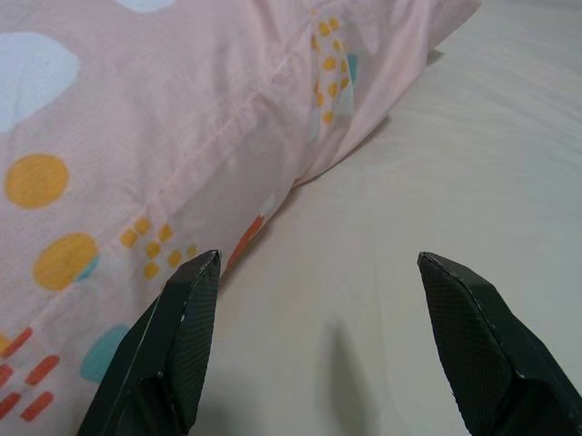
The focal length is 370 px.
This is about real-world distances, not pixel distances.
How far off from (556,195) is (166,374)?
337 mm

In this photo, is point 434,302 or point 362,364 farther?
point 362,364

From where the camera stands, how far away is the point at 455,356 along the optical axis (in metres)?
0.089

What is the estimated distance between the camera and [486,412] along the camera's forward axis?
0.076 m

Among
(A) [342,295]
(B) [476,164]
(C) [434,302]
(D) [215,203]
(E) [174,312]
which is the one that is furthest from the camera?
(B) [476,164]

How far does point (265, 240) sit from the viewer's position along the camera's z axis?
0.226 m

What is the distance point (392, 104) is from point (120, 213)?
23.4 centimetres

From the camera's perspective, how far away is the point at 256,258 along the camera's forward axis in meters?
0.216

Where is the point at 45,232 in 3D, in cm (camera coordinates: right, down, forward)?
(-7.3, 0.5, 10.8)

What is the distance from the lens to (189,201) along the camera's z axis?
145 millimetres

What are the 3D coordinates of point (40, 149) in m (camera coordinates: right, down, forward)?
(-0.075, -0.020, 0.110)

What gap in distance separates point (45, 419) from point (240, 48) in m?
0.154

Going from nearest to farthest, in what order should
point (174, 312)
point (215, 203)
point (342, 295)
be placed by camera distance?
point (174, 312)
point (215, 203)
point (342, 295)

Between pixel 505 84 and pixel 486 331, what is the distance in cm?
47.8

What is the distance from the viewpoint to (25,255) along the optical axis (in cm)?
10.4

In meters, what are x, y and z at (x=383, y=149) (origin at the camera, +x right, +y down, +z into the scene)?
(0.075, -0.055, 0.309)

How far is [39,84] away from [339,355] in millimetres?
166

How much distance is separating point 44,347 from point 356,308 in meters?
0.145

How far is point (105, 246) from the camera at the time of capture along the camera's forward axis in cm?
11.9

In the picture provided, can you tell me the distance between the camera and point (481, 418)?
0.253ft

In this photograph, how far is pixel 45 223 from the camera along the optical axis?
0.356ft

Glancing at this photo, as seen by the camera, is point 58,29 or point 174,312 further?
point 58,29

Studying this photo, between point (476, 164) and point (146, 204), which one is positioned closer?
point (146, 204)
